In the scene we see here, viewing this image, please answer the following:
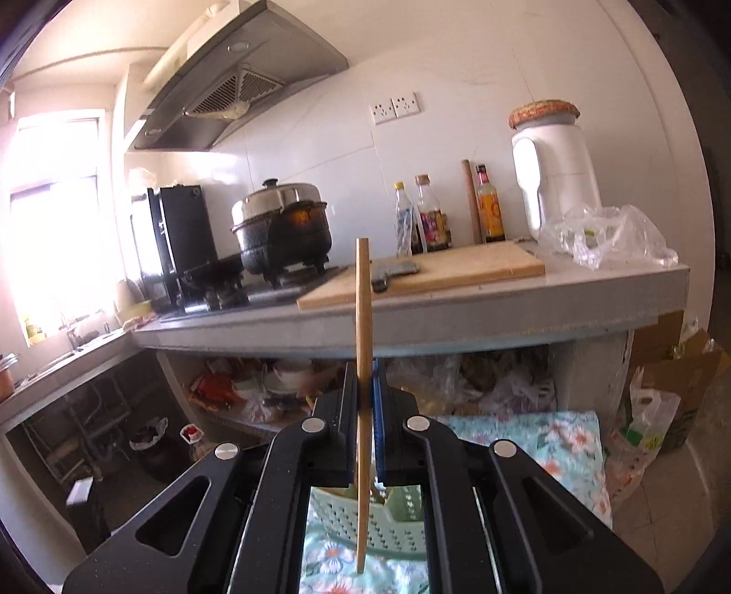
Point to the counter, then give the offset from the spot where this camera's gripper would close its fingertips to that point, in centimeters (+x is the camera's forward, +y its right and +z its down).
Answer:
(457,320), offset (26.6, 13.8, -1.0)

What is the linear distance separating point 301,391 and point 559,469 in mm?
763

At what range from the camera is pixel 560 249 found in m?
0.41

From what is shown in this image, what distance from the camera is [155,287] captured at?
1.18 meters

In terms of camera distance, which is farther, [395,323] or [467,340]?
[395,323]

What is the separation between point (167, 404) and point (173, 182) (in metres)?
1.31

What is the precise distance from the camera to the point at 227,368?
1190 millimetres

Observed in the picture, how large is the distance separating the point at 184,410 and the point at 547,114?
5.524ft

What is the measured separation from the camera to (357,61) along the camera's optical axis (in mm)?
785

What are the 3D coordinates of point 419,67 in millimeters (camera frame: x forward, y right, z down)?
(721, 201, -827)

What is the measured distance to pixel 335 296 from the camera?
1.618 feet

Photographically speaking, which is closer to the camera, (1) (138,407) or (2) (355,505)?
(2) (355,505)

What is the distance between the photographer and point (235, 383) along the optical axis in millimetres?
1006

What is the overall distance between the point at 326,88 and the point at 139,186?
3.798 feet

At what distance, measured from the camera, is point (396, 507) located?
0.872ft

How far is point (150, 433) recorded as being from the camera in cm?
97.5

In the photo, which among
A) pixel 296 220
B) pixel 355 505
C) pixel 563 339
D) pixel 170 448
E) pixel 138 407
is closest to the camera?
pixel 355 505

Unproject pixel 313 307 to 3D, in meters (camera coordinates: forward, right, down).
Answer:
(0.510, -0.089, 0.011)
